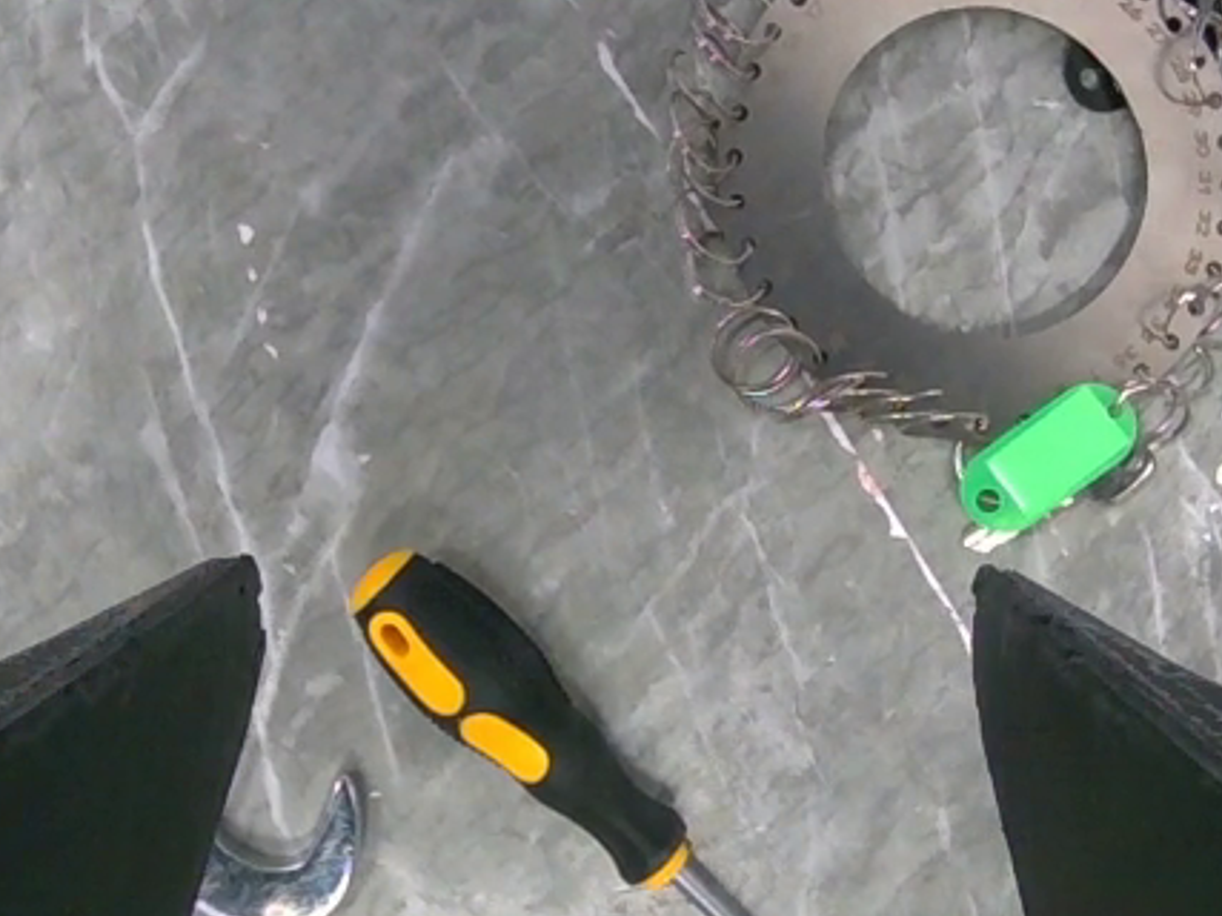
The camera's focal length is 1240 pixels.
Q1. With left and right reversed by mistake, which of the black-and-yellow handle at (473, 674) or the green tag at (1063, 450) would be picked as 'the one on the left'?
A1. the green tag

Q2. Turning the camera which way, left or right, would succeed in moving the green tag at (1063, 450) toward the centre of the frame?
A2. right

